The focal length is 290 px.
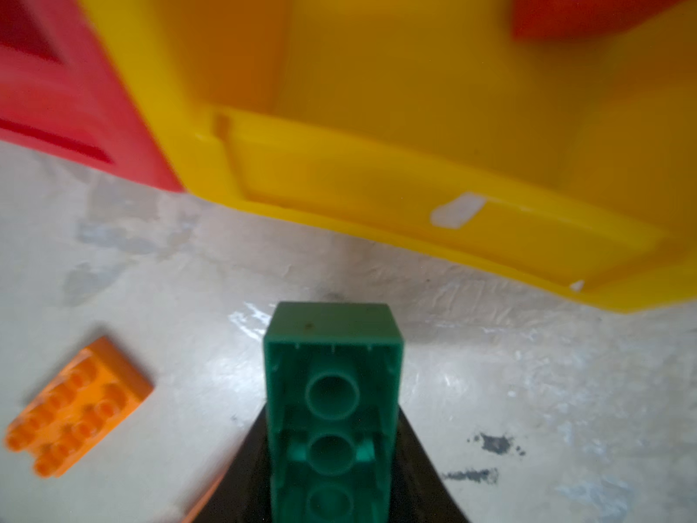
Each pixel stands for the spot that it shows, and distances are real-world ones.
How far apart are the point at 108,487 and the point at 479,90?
0.23m

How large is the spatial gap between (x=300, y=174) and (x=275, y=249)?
5.3cm

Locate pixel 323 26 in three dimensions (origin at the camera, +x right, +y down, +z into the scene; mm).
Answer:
(-8, -68, 89)

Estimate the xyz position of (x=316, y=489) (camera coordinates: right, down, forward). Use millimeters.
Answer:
(-8, 52, 73)

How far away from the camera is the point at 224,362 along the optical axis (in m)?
0.12

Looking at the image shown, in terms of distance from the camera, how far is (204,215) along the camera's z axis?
10.8cm

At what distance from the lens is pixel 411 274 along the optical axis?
113 mm

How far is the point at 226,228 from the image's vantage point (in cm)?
11.0

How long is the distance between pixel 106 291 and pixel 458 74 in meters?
0.15

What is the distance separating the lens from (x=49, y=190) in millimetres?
107

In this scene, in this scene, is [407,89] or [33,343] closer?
[407,89]

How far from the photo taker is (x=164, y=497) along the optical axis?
141 millimetres

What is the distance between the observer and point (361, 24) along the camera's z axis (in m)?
0.09

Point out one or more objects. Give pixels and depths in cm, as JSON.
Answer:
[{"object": "green brick", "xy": [332, 407], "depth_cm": 7.1}]

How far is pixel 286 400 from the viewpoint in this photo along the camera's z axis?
7.2 cm

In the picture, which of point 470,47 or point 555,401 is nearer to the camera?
point 470,47

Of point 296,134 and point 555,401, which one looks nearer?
point 296,134

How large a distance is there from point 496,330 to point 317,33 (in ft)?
0.38
